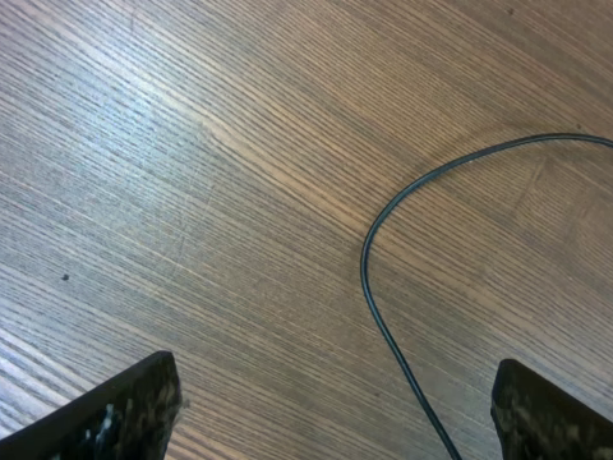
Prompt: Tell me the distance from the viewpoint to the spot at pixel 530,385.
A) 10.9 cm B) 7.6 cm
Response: B

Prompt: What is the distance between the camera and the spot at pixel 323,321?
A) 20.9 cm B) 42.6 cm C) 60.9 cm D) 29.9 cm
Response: A

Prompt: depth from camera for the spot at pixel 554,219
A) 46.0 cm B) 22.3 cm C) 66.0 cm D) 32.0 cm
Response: B

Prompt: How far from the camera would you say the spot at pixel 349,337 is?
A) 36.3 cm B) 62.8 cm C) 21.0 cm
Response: C

